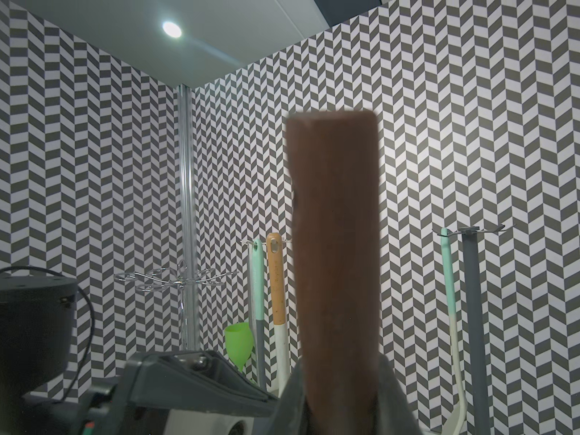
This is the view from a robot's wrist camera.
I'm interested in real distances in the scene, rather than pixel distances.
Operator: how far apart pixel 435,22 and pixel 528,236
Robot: 44.7cm
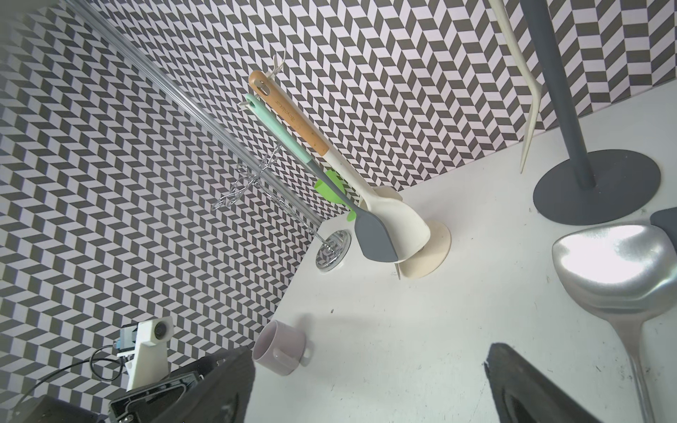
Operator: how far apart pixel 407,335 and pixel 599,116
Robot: 46.0cm
